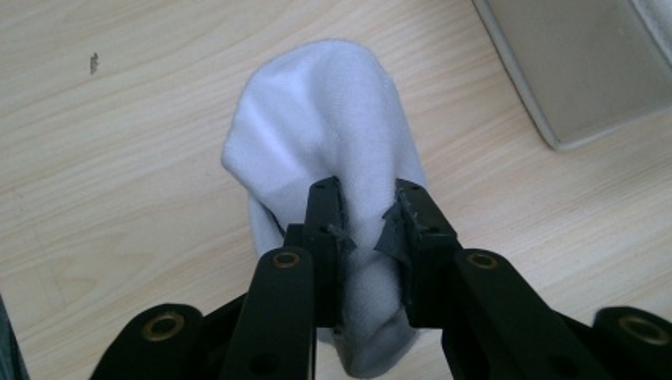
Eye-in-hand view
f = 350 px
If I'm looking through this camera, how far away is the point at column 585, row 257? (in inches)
9.3 in
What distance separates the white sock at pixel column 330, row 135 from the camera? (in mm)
110 mm
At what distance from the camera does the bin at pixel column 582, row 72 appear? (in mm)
190 mm
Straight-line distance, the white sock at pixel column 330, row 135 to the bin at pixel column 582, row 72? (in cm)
16.8 cm
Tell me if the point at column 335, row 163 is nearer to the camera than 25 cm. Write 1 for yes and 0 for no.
1
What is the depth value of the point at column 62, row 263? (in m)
0.230 m
